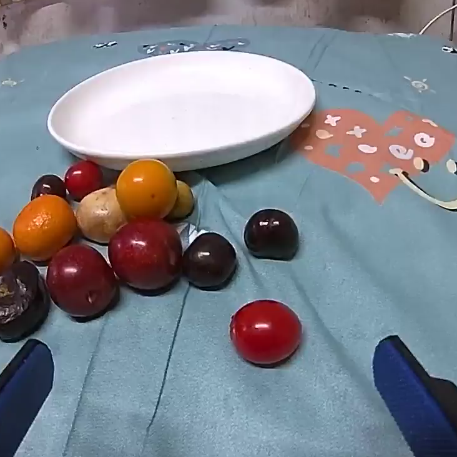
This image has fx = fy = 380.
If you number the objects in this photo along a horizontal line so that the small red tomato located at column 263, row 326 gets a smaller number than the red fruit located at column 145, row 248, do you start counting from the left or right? right
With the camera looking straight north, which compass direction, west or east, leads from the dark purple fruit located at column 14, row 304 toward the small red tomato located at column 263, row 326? east
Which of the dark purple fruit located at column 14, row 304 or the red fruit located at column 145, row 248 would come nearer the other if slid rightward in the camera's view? the dark purple fruit
